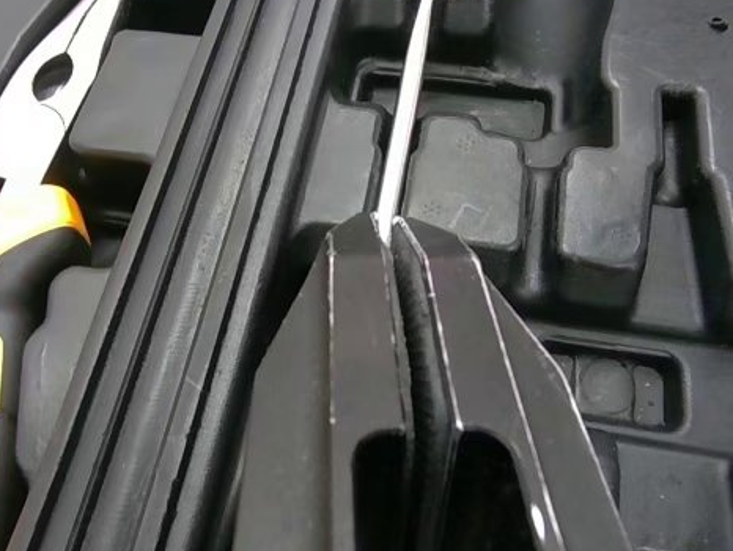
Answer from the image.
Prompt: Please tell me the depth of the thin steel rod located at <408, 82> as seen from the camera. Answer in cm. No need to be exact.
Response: About 12 centimetres.

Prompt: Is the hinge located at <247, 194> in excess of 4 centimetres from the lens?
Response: Yes.

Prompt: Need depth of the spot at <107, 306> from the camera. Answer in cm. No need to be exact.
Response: About 9 centimetres.

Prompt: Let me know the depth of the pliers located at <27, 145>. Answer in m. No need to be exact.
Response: About 0.12 metres.

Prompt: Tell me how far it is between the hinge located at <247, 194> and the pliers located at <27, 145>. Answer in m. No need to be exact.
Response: About 0.05 metres.

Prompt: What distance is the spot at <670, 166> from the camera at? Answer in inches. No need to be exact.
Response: About 5 inches.

